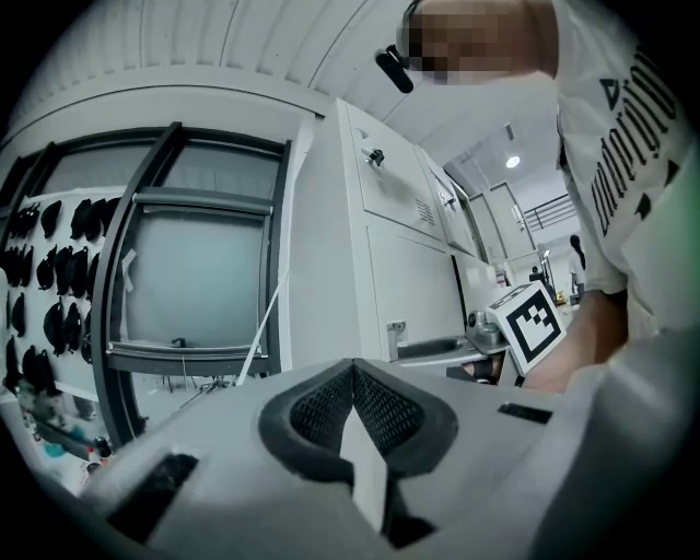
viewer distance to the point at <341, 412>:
8.3 cm
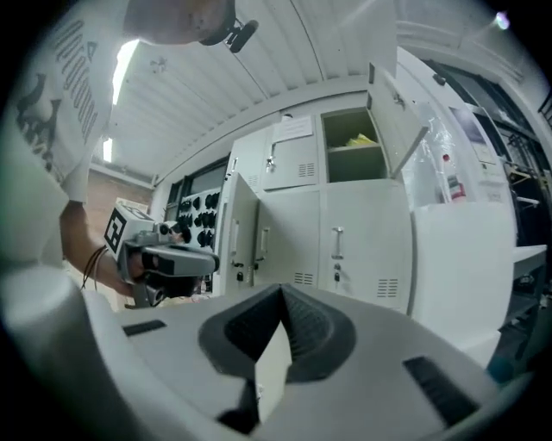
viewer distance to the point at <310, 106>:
115.8 cm
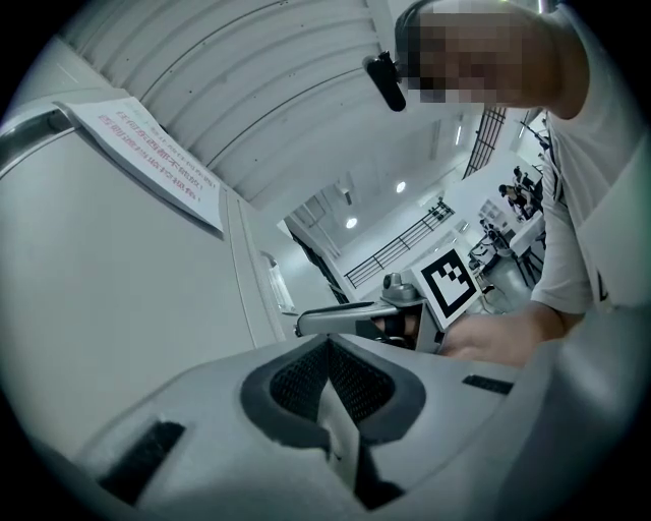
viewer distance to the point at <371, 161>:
437.9 cm
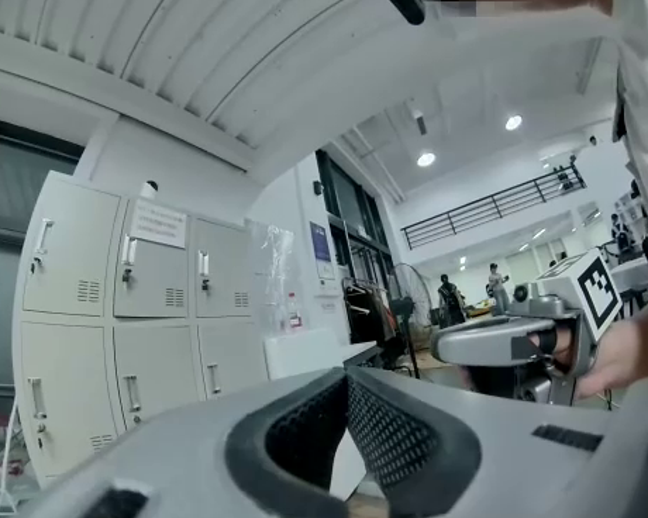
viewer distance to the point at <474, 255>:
543.6 cm
